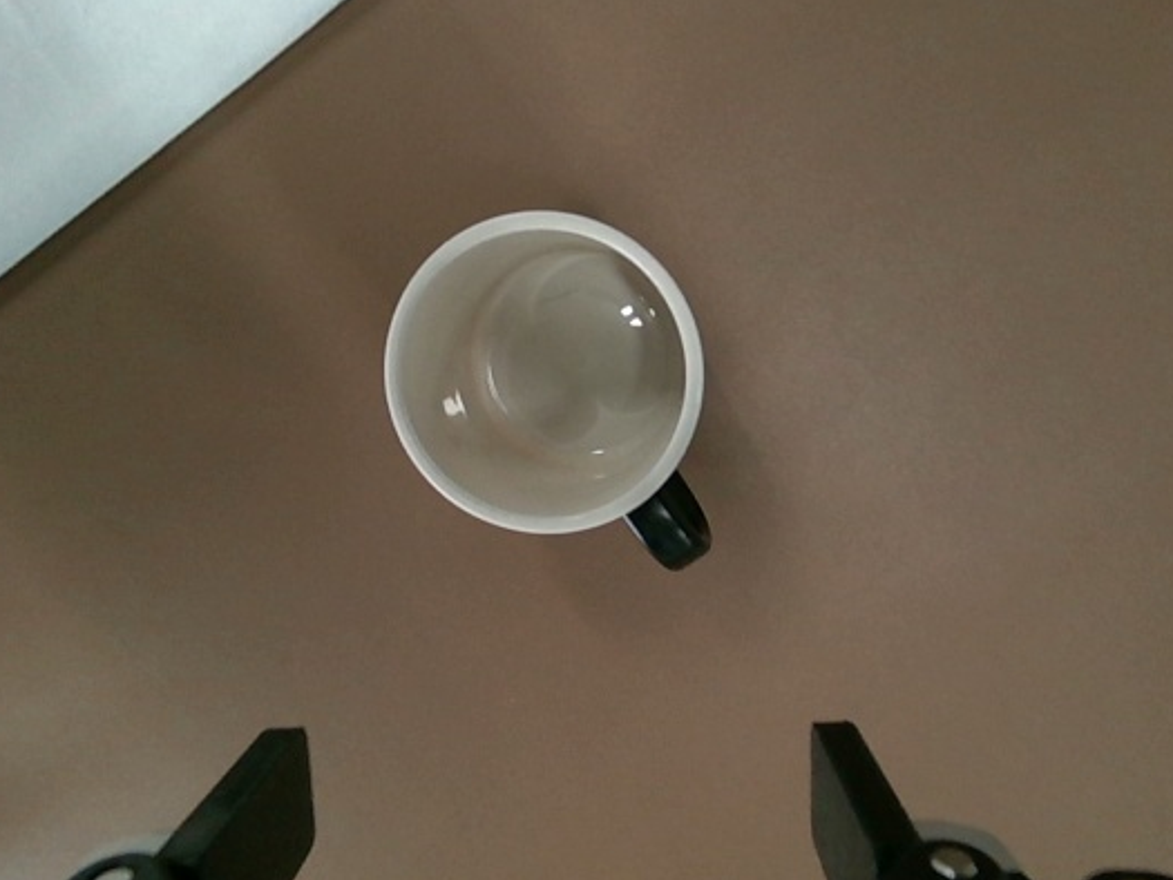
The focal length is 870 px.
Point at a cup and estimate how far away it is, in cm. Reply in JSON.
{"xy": [541, 342], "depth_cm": 33.6}
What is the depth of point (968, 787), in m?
0.34
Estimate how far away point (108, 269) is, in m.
0.35
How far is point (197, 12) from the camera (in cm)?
33.0
